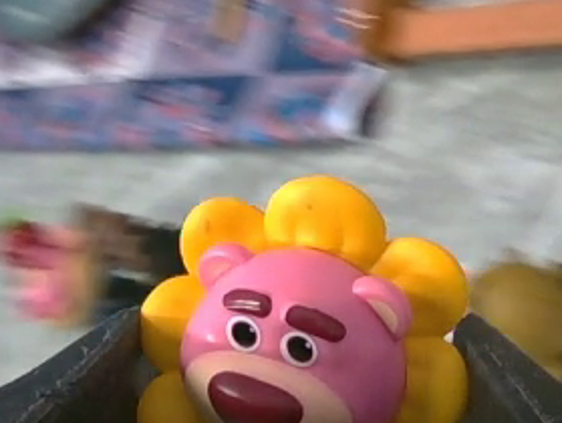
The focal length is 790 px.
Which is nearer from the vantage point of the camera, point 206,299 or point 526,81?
point 206,299

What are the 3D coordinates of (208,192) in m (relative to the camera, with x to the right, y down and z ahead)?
(-0.041, -0.011, 0.454)

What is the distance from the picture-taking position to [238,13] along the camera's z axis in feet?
1.573

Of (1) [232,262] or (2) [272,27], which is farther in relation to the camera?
(2) [272,27]

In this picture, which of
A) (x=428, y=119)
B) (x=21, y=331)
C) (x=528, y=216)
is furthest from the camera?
(x=21, y=331)

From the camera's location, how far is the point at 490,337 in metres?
0.129

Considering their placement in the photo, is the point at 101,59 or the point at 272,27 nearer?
the point at 272,27

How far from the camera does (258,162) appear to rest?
1.424ft

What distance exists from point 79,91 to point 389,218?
29.4cm

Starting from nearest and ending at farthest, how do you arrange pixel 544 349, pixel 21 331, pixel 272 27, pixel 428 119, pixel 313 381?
pixel 313 381 → pixel 544 349 → pixel 428 119 → pixel 272 27 → pixel 21 331

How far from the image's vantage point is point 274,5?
460mm

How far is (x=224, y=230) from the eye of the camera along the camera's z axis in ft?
0.453

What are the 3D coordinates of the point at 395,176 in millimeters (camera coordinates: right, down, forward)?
(54, -17, 372)

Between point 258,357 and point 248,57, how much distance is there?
0.362 meters

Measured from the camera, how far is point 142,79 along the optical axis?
1.711 feet

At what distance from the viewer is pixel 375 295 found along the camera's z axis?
11.9 cm

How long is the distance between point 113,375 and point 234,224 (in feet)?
0.111

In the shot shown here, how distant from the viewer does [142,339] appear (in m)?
0.137

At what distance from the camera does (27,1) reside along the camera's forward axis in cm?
63.4

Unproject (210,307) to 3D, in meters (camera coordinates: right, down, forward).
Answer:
(-0.011, 0.015, 0.123)

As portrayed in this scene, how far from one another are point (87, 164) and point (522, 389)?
1.552ft

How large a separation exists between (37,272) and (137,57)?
0.516 feet

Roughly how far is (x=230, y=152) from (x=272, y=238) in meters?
0.321
